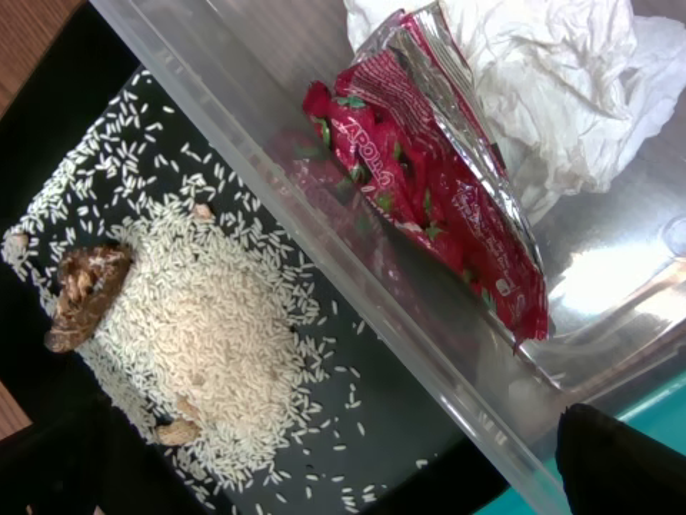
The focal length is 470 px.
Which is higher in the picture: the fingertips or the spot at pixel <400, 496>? The fingertips are higher in the picture.
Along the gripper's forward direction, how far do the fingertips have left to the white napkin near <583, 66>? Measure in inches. Around 4 inches forward.
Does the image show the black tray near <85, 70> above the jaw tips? Yes.
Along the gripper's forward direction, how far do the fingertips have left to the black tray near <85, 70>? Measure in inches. Around 7 inches forward.
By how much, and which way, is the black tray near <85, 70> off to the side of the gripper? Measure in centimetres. About 12 centimetres left.
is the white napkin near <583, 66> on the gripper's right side yes
